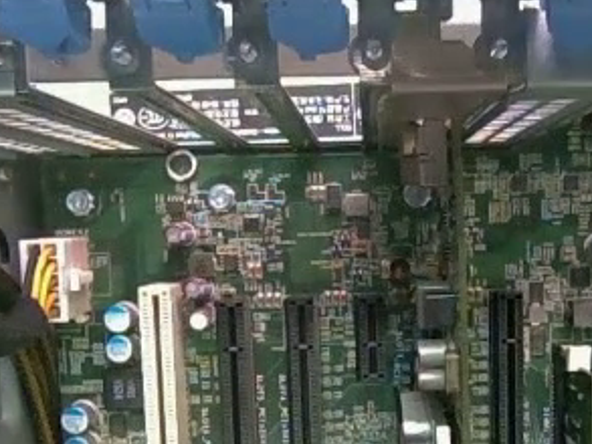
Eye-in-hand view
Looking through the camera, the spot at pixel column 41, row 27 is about 127 millimetres away.
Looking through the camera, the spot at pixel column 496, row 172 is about 236 millimetres away.
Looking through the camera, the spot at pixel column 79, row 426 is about 240 millimetres away.
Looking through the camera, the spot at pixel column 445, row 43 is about 132 millimetres away.
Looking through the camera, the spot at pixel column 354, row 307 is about 238 millimetres away.
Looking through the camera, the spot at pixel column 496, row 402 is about 232 millimetres away.
